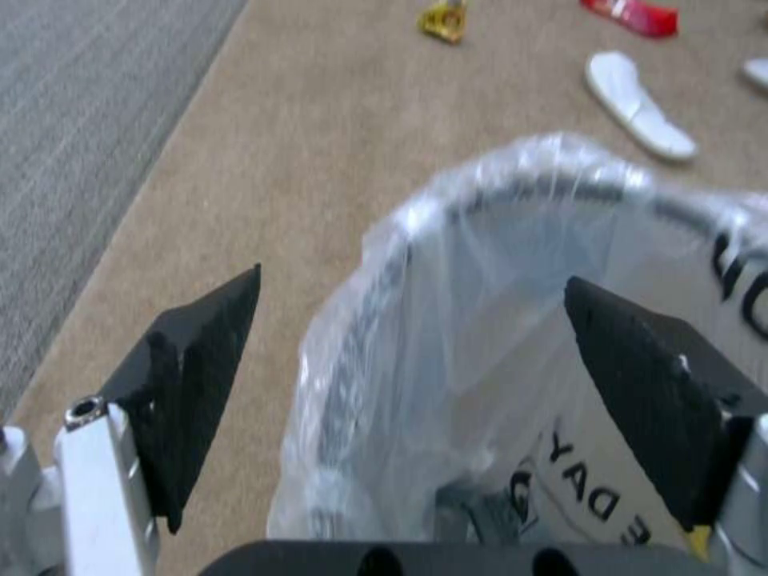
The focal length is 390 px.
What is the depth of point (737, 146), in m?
0.65
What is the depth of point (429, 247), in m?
0.17
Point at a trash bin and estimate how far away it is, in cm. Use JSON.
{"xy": [537, 214], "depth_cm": 19.2}
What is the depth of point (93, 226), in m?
0.51
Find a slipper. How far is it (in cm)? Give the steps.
Position in the image: (612, 73)
Edges: (596, 54), (676, 160)
Size in pixels = sqrt((676 - 596)^2 + (160 - 54)^2) = 133 px
Actual size ≈ 22.4 cm
Distance from the camera = focal length * actual size / size in pixels = 390 * 22.4 / 133 = 65.7 cm
